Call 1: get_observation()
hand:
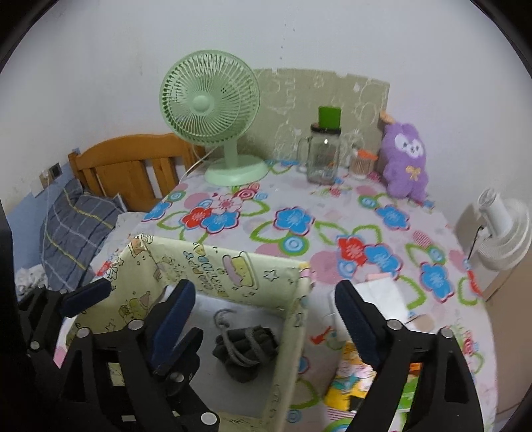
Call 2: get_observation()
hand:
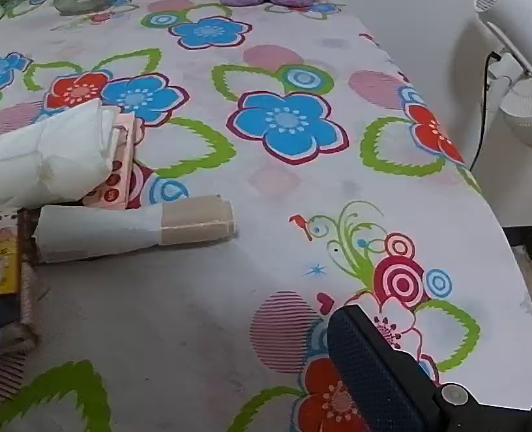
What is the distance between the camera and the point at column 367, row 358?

9 centimeters

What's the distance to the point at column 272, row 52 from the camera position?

34 centimeters

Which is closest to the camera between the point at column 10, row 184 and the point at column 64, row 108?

the point at column 10, row 184

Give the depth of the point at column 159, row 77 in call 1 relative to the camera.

48 centimeters

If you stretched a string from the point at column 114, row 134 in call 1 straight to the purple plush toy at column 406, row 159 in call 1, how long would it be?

104 centimeters

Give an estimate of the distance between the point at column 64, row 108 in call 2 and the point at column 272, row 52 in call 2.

19 centimeters

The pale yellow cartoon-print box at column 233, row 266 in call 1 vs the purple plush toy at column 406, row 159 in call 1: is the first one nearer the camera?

yes

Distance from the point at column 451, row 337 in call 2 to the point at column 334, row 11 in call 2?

40 centimeters

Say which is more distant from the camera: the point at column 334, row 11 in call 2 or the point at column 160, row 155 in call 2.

the point at column 334, row 11 in call 2

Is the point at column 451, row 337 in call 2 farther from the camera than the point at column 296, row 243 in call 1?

no

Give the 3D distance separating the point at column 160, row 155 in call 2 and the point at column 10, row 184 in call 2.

9 centimeters

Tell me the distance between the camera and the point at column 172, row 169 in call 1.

68 centimeters

